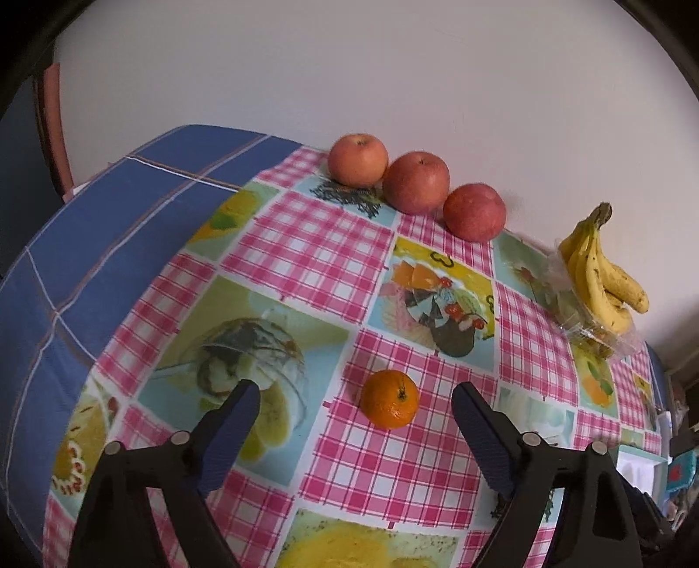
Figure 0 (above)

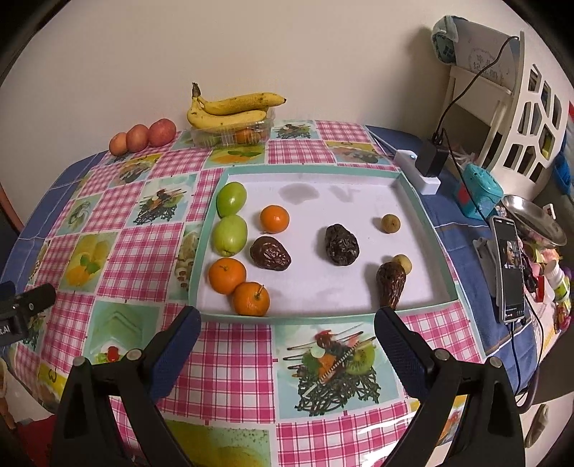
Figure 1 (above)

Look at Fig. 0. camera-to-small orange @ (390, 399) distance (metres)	0.143
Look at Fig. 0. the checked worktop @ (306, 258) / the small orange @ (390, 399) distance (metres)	0.130
